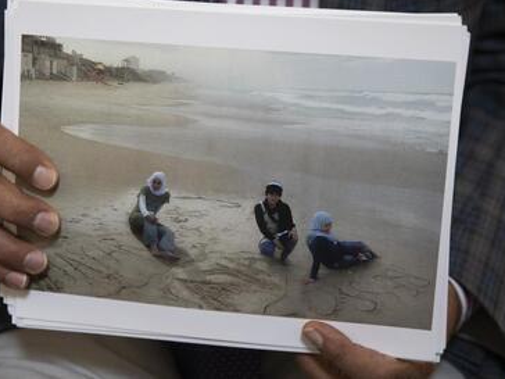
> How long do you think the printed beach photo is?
10.4 inches.
